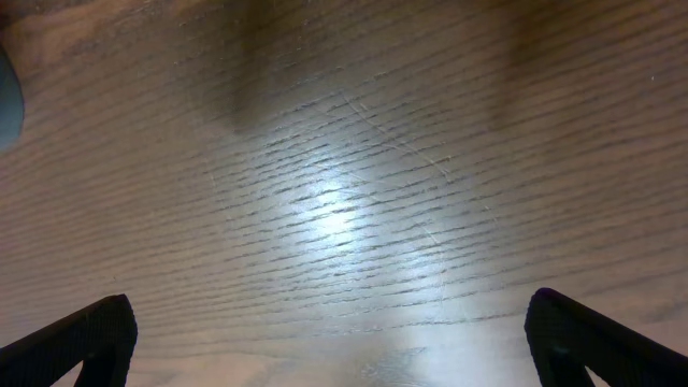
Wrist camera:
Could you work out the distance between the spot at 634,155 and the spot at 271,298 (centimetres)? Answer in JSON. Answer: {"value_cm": 16.4}
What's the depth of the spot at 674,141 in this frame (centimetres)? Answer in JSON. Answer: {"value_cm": 11.6}
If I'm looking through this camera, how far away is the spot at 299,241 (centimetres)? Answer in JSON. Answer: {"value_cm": 15.8}
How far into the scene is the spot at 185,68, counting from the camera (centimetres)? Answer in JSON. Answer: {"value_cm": 12.7}
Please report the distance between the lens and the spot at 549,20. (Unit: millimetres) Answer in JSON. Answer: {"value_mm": 104}
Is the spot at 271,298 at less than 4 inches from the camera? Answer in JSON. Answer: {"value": false}
